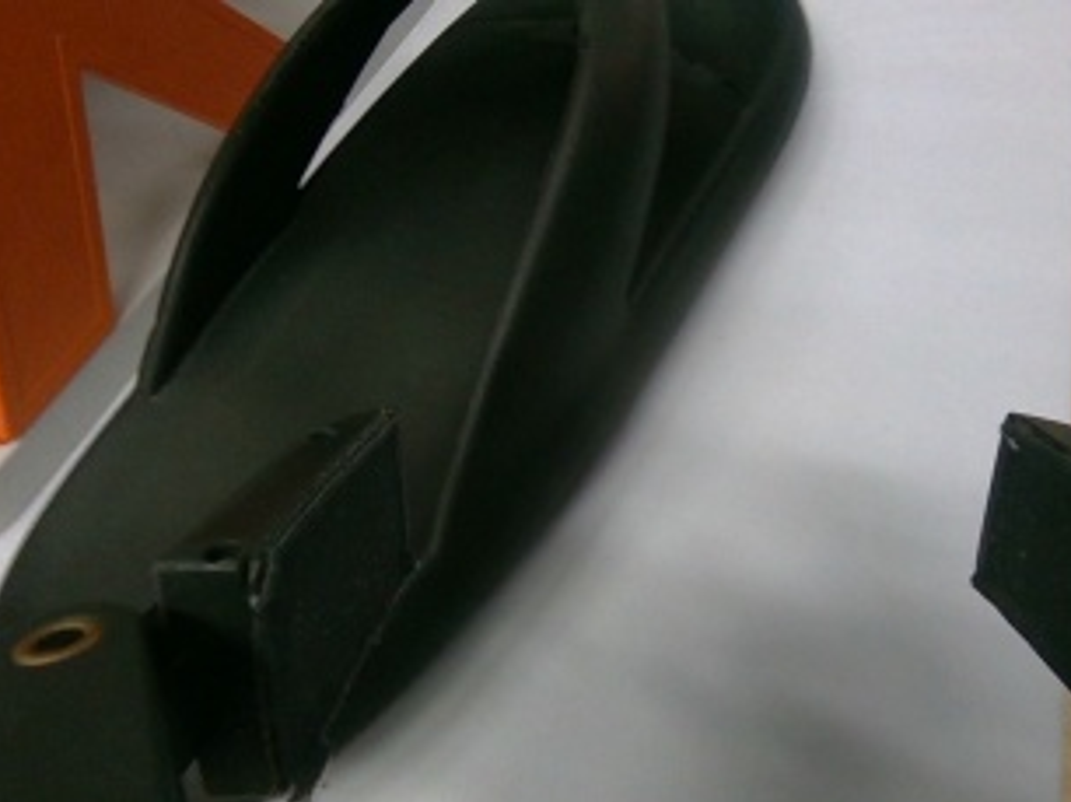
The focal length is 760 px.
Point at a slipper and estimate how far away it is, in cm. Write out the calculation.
Position in the image: (421, 306)
Edges: (165, 301), (543, 521)
Size in pixels = √((543 - 165)² + (521 - 301)²) = 437 px
True size ≈ 9.4 cm
Depth = focal length × true size / size in pixels = 760 × 9.4 / 437 = 16.3 cm
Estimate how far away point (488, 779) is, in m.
0.14
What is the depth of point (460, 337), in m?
0.17
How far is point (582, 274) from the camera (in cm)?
14.7
